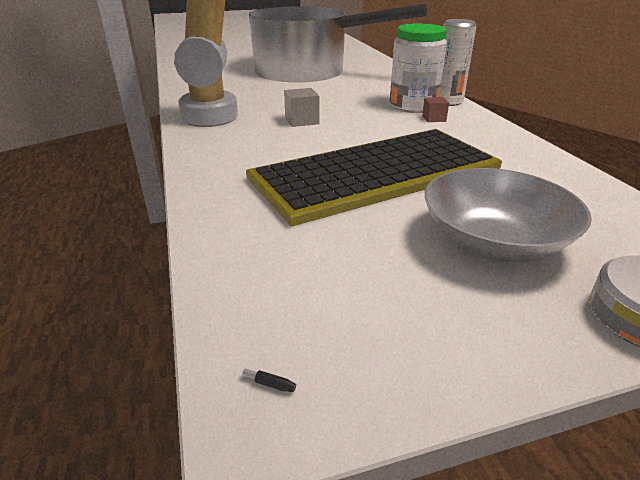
Question: camera distance: the keyboard seen at <363, 174> less than the cube seen at <435, 109>? Return a boolean.
Answer: True

Question: camera distance: the bowl seen at <506, 213> less than the can seen at <457, 59>? Return a boolean.
Answer: True

Question: camera distance: the surface at <162, 351> less than the surface at <412, 71>? Return a boolean.
Answer: False

